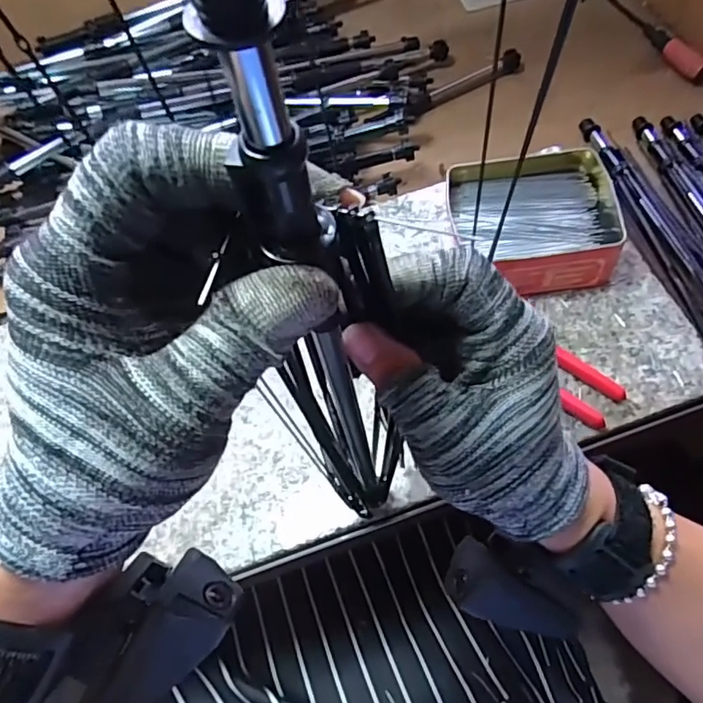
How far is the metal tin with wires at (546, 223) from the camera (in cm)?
44.3
